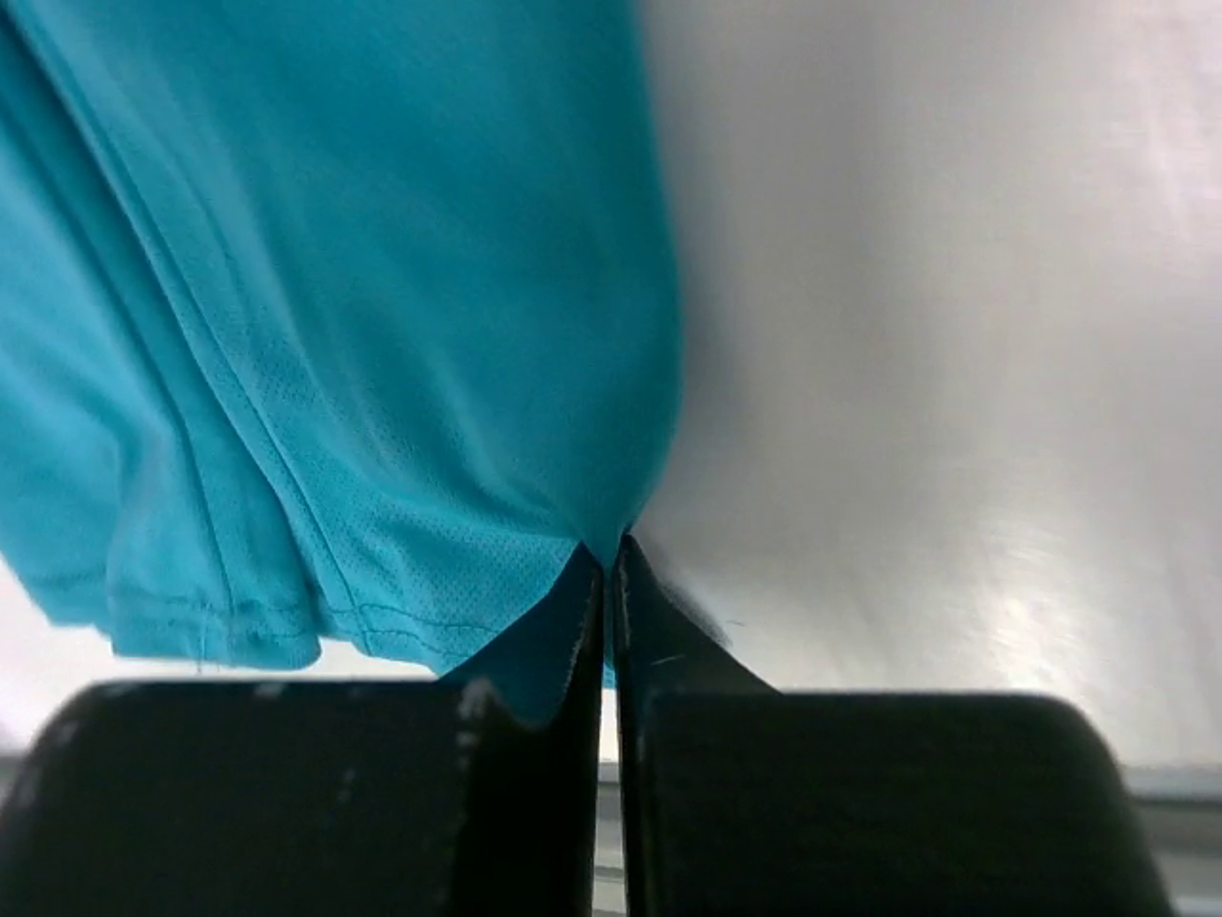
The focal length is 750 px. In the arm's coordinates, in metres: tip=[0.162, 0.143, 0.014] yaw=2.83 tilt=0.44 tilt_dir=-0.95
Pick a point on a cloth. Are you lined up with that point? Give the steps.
Cloth: pixel (340, 314)
Going straight down, the gripper lands at: (617, 530)
Error right in the image ≈ -0.055 m
Error up in the image ≈ 0.039 m
Image right, in the arm's axes = (cos(yaw), sin(yaw)) = (cos(2.83), sin(2.83)) = (-0.952, 0.307)
Image up, in the arm's axes = (-sin(yaw), cos(yaw)) = (-0.307, -0.952)
Move = error right * image right + error up * image up = -0.055 * (-0.952, 0.307) + 0.039 * (-0.307, -0.952) = (0.040, -0.054) m
Target = tip + move = (0.162, 0.143) + (0.040, -0.054) = (0.202, 0.089) m
Length of the move = sqrt(0.040^2 + (-0.054)^2) = 0.067 m
Lined up (within 0.02 m)? 0.067 >= 0.02, so no
